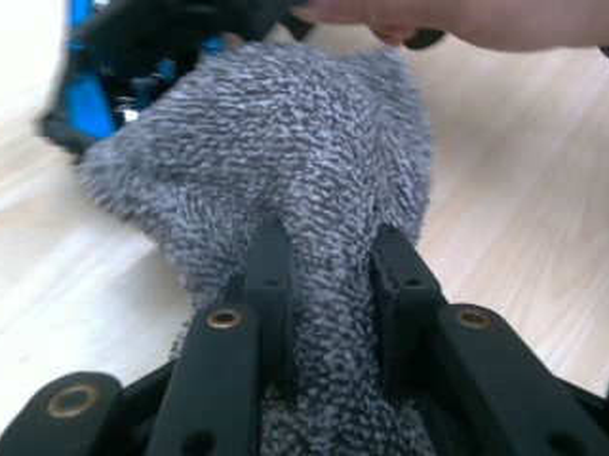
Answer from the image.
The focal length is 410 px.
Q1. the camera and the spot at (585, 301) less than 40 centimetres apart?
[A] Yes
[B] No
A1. [A] Yes

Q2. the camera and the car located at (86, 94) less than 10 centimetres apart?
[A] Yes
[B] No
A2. [B] No

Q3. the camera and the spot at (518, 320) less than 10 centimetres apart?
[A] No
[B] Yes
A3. [A] No

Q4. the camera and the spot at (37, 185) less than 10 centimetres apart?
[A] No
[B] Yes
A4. [A] No

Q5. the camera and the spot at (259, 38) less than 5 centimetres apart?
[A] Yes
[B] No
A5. [B] No

